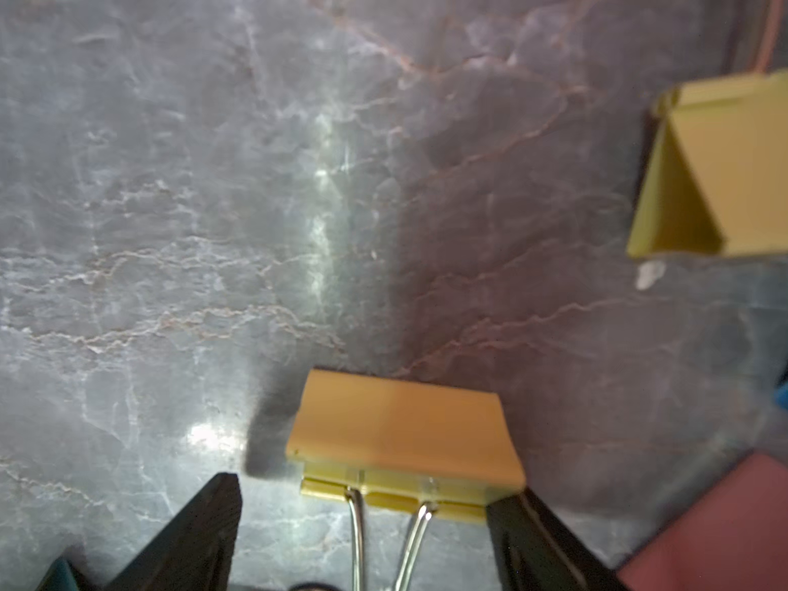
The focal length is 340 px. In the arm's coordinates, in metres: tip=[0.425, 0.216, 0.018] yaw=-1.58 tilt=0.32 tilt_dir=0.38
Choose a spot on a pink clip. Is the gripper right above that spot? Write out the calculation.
Pink clip: at (747, 537)
Spot straight below the gripper: (360, 494)
Offset right in the picture ≈ 0.095 m
Offset up in the picture ≈ -0.001 m
Picture right, in the arm's axes = (cos(yaw), sin(yaw)) = (cos(-1.58), sin(-1.58)) = (-0.009, -1.000)
Picture up, in the arm's axes = (-sin(yaw), cos(yaw)) = (1.000, -0.009)
Move = offset right × picture right + offset up × picture up = 0.095 × (-0.009, -1.000) + (-0.001) × (1.000, -0.009) = (-0.002, -0.095) m
Goal = tip + move = (0.425, 0.216) + (-0.002, -0.095) = (0.423, 0.121) m
Length of the move = √((-0.002)² + (-0.095)²) = 0.095 m
Lined up (within 0.02 m)? 0.095 ≥ 0.02, so no
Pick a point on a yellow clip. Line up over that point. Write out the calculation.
Yellow clip: at (404, 427)
Spot straight below the gripper: (360, 494)
Offset right in the picture ≈ 0.011 m
Offset up in the picture ≈ 0.024 m
Picture right, in the arm's axes = (cos(yaw), sin(yaw)) = (cos(-1.58), sin(-1.58)) = (-0.009, -1.000)
Picture up, in the arm's axes = (-sin(yaw), cos(yaw)) = (1.000, -0.009)
Move = offset right × picture right + offset up × picture up = 0.011 × (-0.009, -1.000) + 0.024 × (1.000, -0.009) = (0.024, -0.011) m
Goal = tip + move = (0.425, 0.216) + (0.024, -0.011) = (0.449, 0.205) m
Length of the move = √(0.024² + (-0.011)²) = 0.026 m
Lined up before the move (within 0.02 m)? 0.026 ≥ 0.02, so no
